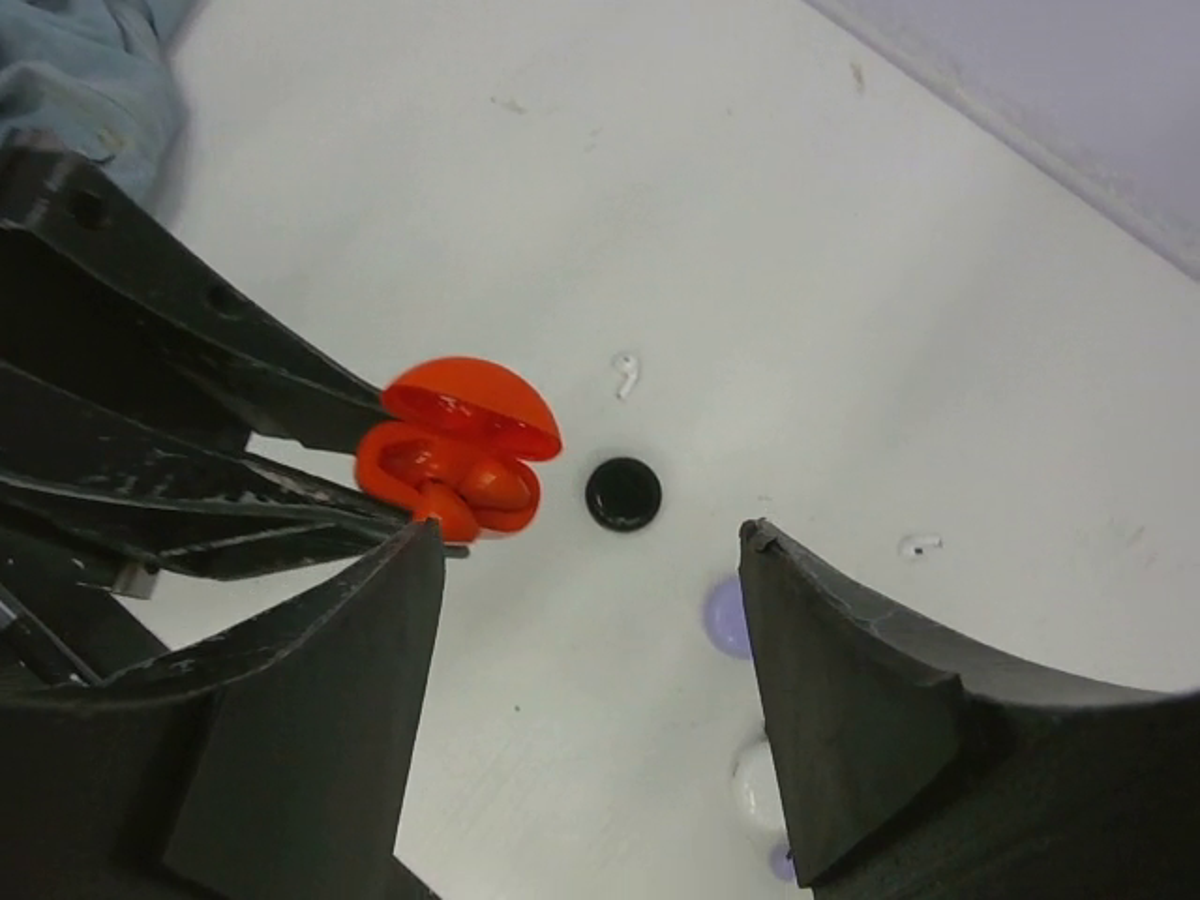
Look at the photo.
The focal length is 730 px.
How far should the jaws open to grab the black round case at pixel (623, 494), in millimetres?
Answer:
About 47 mm.
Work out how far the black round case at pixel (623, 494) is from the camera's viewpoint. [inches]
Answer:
The depth is 18.2 in.
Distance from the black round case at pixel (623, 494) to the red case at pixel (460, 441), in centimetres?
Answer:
Close to 28.1 cm.
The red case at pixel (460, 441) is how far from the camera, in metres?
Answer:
0.187 m.
